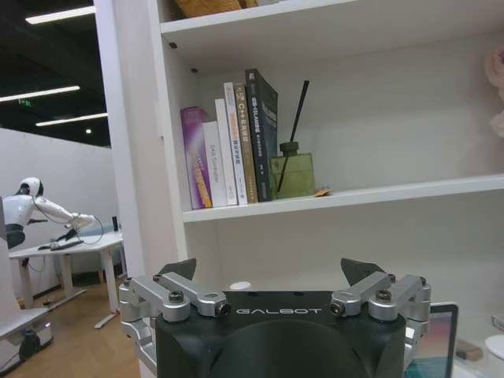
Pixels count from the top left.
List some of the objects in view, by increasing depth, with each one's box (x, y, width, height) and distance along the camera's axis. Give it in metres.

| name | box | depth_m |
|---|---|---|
| tablet | [404, 303, 54, 75] | 0.414 |
| brown book | [234, 83, 24, 120] | 0.600 |
| white book | [224, 83, 24, 122] | 0.603 |
| white book | [215, 98, 23, 108] | 0.604 |
| white book | [202, 121, 26, 86] | 0.617 |
| purple book | [181, 107, 31, 102] | 0.617 |
| black book | [246, 69, 32, 133] | 0.627 |
| green glass diffuser bottle | [270, 142, 45, 56] | 0.658 |
| white desk | [0, 309, 48, 31] | 2.326 |
| white humanoid robot | [2, 177, 93, 72] | 2.501 |
| white desk | [9, 232, 114, 96] | 3.230 |

